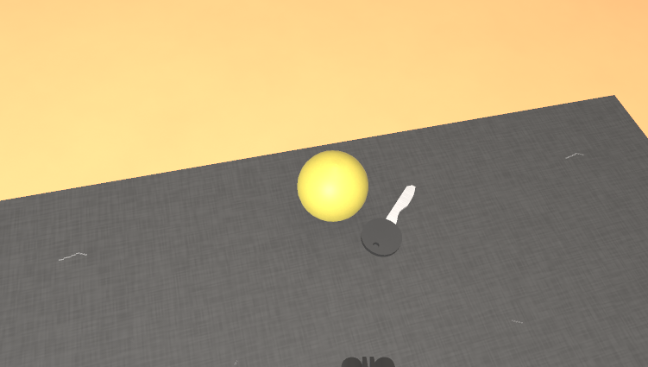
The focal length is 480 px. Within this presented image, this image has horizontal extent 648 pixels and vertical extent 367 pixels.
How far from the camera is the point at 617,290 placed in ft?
0.938

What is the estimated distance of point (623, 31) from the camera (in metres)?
0.426

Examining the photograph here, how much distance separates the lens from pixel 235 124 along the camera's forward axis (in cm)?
33.8

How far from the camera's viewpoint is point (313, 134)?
33.8 cm

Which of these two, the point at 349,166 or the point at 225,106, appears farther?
the point at 225,106

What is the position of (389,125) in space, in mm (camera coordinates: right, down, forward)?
(47, -42, 347)

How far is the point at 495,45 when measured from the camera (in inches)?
15.89

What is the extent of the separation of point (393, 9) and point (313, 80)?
0.115 m

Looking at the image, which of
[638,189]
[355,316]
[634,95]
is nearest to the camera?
[355,316]

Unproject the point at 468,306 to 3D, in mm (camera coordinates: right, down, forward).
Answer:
(83, 71, 275)

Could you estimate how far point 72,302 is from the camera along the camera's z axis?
0.863ft

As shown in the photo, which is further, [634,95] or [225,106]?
[634,95]

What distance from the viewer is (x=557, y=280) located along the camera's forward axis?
0.287 metres

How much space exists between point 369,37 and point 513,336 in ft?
0.836

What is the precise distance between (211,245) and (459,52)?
0.836ft

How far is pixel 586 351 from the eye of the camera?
10.40 inches

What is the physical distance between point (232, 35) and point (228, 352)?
0.248 meters
